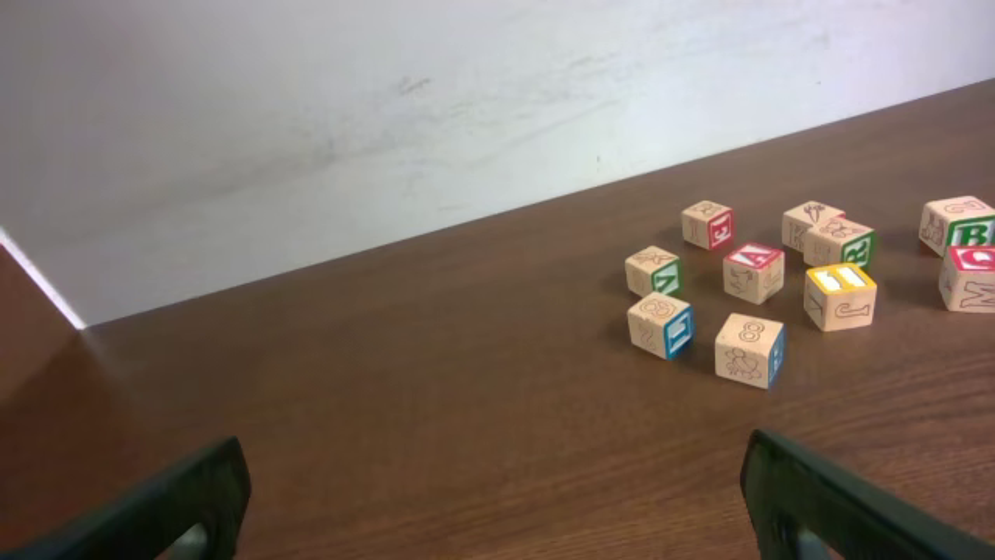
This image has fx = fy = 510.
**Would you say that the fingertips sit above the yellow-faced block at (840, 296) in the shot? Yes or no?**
No

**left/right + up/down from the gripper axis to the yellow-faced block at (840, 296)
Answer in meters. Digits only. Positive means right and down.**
+0.213, +0.073

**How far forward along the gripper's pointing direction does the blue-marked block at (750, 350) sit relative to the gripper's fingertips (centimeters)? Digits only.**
17.3

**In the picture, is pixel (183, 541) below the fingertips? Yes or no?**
Yes

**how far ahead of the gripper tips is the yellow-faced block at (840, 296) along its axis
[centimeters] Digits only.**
20.6

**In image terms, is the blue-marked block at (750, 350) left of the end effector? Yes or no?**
No

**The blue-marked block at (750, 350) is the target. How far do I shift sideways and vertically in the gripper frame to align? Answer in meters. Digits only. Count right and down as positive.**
+0.145, +0.092

